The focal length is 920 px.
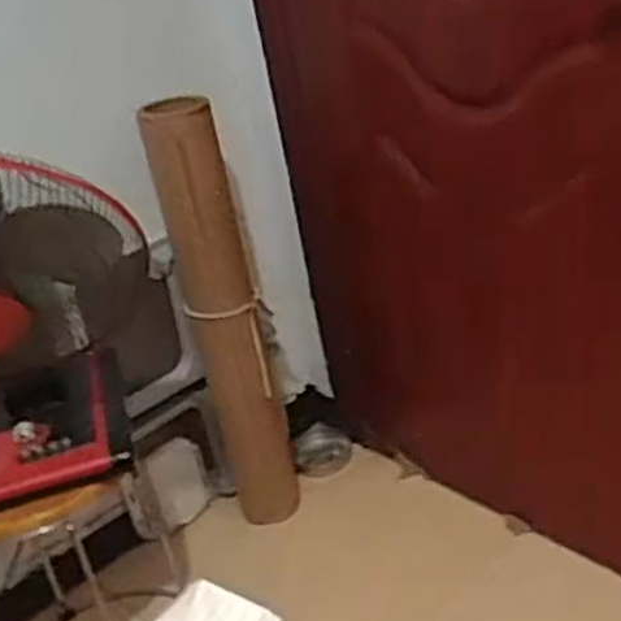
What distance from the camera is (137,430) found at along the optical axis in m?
1.887

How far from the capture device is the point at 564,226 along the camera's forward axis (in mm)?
1440

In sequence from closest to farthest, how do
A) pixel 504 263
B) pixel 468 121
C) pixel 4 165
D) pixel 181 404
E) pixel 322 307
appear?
1. pixel 4 165
2. pixel 468 121
3. pixel 504 263
4. pixel 181 404
5. pixel 322 307

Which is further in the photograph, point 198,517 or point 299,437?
point 299,437

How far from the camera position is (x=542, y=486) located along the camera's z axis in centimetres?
174.1

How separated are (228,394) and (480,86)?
0.876m

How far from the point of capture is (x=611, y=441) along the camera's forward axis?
1.677 meters

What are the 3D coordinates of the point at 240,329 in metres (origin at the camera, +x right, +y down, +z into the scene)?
(-0.132, 0.036, 1.836)

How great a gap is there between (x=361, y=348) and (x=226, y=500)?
0.449 meters

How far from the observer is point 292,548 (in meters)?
1.987

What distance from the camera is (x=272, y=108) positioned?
81.38 inches

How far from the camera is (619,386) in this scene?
5.355 feet

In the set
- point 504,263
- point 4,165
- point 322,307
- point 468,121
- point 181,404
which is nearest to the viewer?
point 4,165

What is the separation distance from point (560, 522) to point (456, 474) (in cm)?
24.8

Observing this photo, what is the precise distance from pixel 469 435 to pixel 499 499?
15.1cm

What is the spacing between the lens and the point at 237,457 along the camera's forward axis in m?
2.065

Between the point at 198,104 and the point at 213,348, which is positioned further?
the point at 213,348

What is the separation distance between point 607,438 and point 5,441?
3.388 ft

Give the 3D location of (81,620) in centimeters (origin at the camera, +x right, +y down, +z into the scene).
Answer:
(-44.2, 60.6, 188.2)

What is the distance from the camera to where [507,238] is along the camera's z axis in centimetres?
156.9

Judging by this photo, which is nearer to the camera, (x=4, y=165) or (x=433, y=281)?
(x=4, y=165)

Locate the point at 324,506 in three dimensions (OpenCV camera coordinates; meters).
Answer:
(0.034, 0.433, 2.059)

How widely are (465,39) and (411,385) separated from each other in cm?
77.4
